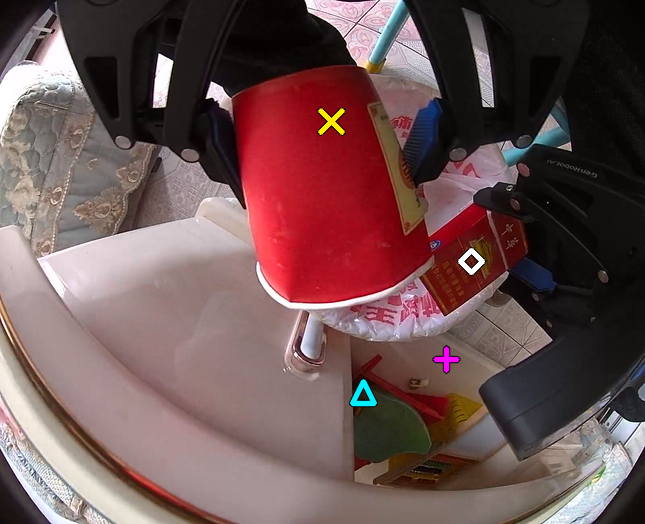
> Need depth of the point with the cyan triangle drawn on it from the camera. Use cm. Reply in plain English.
It's roughly 39.6 cm from the lens.
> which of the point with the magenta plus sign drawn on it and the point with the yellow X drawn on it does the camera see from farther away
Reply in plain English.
That would be the point with the magenta plus sign drawn on it.
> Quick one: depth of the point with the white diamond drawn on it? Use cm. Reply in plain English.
Approximately 14.5 cm.
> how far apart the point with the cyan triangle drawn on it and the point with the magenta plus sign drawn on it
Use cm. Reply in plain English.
Looks like 16.5 cm.
